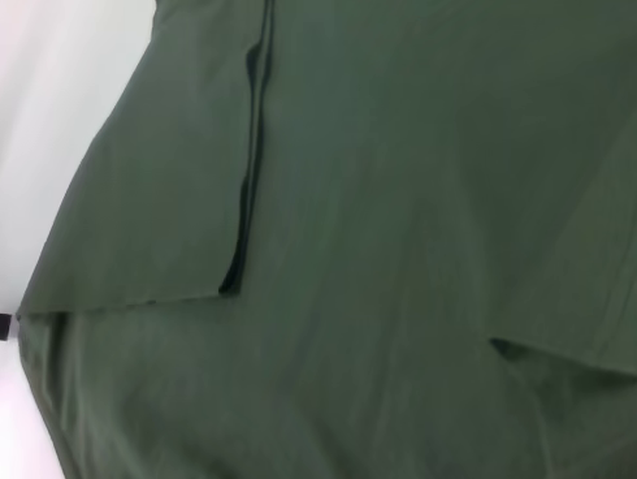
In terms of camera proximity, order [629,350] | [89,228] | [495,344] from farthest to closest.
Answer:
[89,228]
[495,344]
[629,350]

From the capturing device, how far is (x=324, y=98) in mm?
366

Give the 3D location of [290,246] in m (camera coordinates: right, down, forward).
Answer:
(-0.013, 0.003, 0.354)

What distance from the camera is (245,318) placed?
364 millimetres

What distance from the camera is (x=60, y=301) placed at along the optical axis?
1.620 ft

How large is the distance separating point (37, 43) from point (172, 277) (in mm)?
357

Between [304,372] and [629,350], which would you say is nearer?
[629,350]

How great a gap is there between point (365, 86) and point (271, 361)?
0.127 meters

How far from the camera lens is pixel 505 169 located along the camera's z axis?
279 mm

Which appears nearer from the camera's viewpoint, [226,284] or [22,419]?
[226,284]

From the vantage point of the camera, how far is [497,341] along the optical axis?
0.263m

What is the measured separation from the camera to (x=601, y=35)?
0.265 meters

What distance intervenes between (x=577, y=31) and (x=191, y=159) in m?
0.226

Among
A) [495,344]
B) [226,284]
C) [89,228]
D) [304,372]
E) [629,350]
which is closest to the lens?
[629,350]

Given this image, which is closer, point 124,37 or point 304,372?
point 304,372

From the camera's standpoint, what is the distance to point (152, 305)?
425mm

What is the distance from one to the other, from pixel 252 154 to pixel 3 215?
0.321 meters

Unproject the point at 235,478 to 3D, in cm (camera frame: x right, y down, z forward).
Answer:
(-3.5, 10.1, 33.9)

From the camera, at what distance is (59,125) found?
598mm

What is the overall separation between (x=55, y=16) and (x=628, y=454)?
0.588m

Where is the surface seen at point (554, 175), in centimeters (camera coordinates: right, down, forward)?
(8.0, -2.2, 26.4)

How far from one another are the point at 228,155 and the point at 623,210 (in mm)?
220

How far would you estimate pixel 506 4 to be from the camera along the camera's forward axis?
30.0 cm
